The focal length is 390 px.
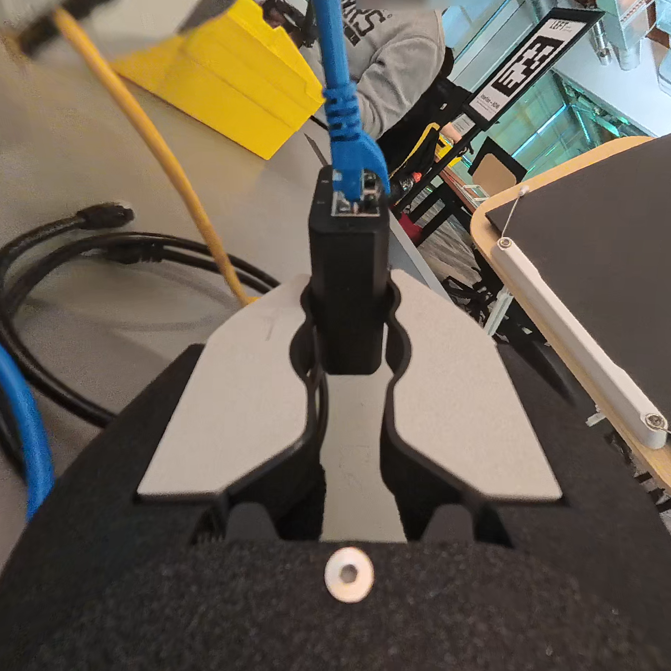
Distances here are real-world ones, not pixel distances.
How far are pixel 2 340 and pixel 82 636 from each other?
0.14m

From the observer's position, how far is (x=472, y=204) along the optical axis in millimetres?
2393

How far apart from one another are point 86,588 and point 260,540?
0.02 meters

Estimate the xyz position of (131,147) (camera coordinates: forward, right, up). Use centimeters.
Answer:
(28.9, -15.2, 14.4)

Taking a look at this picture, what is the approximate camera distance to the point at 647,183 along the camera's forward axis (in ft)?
1.21

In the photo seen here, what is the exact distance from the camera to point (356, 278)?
0.10 m

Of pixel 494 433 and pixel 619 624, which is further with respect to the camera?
pixel 494 433

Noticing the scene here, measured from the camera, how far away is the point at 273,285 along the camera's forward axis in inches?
10.68

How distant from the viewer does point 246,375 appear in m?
0.09

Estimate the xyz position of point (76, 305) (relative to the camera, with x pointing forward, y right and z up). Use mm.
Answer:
(185, -119, 16)

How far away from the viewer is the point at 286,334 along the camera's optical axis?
0.10 metres

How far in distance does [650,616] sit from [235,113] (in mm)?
461

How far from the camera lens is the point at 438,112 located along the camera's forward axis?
1236 millimetres

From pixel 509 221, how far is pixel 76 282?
37.1 cm

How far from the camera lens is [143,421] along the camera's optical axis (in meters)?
0.08
